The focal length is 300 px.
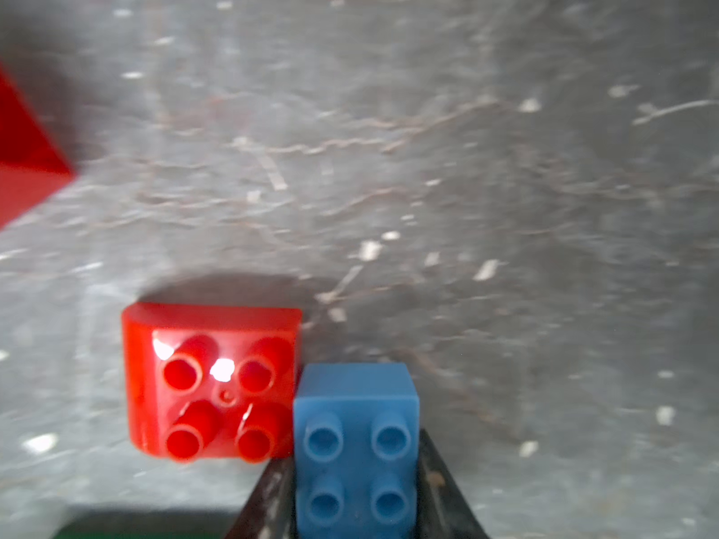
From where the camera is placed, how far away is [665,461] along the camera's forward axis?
110 mm

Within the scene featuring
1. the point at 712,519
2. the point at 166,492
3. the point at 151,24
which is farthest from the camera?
the point at 712,519

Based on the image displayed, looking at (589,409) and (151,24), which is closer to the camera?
(151,24)

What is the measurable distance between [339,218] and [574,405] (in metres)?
0.10

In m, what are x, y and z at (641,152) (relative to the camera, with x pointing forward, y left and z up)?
(0.091, -0.085, 0.033)

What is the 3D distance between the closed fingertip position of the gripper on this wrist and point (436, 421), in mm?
25

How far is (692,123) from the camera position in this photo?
9.1 centimetres

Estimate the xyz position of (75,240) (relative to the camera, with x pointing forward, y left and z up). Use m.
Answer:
(0.083, 0.077, 0.007)

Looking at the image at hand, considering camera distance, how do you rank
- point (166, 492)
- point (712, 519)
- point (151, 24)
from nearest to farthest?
point (151, 24), point (166, 492), point (712, 519)

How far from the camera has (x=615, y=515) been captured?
0.370ft

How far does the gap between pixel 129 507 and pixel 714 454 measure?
20.6 cm

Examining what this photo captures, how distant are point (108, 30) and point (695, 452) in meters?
0.22

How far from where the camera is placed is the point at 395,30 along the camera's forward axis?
3.15 inches

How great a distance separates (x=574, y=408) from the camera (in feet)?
0.34

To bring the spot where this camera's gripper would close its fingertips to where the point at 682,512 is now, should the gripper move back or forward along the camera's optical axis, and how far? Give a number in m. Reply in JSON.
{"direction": "forward", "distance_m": 0.020}

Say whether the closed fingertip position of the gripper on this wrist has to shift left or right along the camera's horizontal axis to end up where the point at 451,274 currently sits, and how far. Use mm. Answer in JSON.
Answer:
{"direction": "right", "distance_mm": 27}

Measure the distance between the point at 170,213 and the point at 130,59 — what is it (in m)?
0.04

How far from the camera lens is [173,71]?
78 mm

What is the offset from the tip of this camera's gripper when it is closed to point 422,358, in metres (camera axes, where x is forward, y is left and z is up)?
(0.001, -0.019, 0.024)

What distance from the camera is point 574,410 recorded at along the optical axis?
0.340 ft

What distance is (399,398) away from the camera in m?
0.07

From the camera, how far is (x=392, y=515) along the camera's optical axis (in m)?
0.07

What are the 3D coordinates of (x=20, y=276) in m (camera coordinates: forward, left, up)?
(0.083, 0.093, -0.002)

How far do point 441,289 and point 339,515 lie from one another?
0.06 m

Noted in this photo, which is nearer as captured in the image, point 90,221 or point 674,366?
point 90,221

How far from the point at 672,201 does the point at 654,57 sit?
4.0 centimetres

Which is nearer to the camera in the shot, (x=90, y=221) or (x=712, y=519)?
(x=90, y=221)
